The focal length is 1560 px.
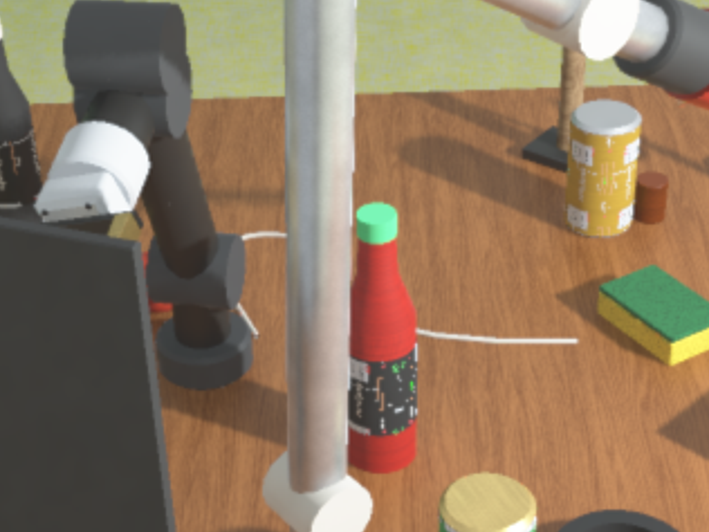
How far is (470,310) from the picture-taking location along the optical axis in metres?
1.461

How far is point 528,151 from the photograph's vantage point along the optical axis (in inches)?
66.19

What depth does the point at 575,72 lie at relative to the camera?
1624mm

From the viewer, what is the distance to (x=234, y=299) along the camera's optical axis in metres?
1.342

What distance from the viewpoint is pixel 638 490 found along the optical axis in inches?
49.24

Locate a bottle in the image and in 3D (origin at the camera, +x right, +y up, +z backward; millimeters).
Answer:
(380, 351), at (20, -66, -1203)

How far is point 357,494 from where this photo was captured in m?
1.050

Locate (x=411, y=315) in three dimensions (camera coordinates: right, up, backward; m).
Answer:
(0.044, -0.038, -1.209)

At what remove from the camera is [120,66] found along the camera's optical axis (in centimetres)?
108.6

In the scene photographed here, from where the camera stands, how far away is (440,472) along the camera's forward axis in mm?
1273

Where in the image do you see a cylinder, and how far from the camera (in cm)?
(649, 198), 156.1 cm
